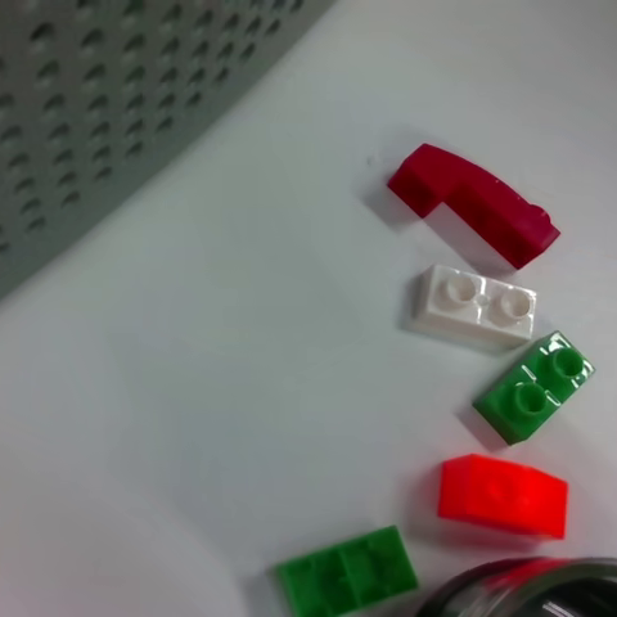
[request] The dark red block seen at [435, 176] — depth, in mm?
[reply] 230 millimeters
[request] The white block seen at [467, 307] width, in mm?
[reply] 19 millimeters
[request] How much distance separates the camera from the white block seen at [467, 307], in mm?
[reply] 224 millimeters
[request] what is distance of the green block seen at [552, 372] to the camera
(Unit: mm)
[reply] 222 millimeters
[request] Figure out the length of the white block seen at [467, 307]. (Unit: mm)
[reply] 32 millimeters
